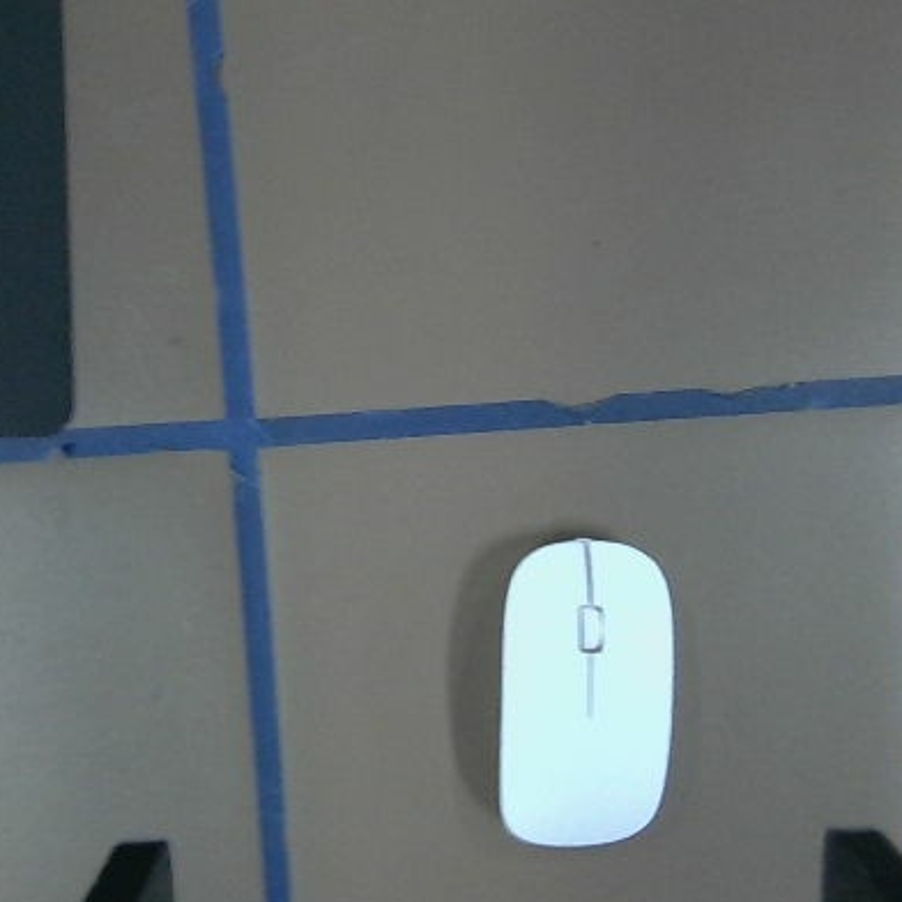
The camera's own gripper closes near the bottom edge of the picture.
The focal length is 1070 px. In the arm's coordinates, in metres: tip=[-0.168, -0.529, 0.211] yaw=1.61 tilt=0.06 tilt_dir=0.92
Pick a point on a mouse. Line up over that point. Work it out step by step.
Mouse: pixel (587, 606)
Going straight down, the gripper lands at: (419, 550)
Error right in the picture ≈ 0.054 m
Error up in the picture ≈ -0.017 m
Picture right, in the arm's axes = (cos(yaw), sin(yaw)) = (cos(1.61), sin(1.61)) = (-0.039, 0.999)
Picture up, in the arm's axes = (-sin(yaw), cos(yaw)) = (-0.999, -0.039)
Move = error right × picture right + error up × picture up = 0.054 × (-0.039, 0.999) + (-0.017) × (-0.999, -0.039) = (0.015, 0.055) m
Target = tip + move = (-0.168, -0.529) + (0.015, 0.055) = (-0.153, -0.474) m
Length of the move = √(0.015² + 0.055²) = 0.057 m
Lined up before moving (within 0.02 m)? 0.057 ≥ 0.02, so no
